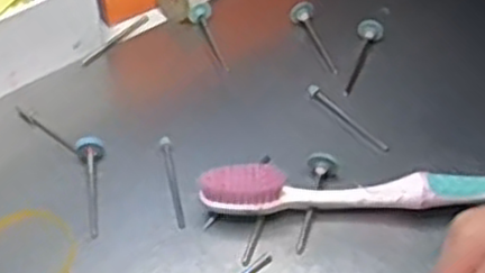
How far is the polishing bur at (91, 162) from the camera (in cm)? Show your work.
Edges: (79, 138), (97, 237)
Actual size ≈ 4.0 cm
Size in pixels = √((97 - 79)² + (237 - 138)²) = 101 px
Focal length ≈ 830 px
Depth = focal length × actual size / size in pixels = 830 × 4.0 / 101 = 32.9 cm
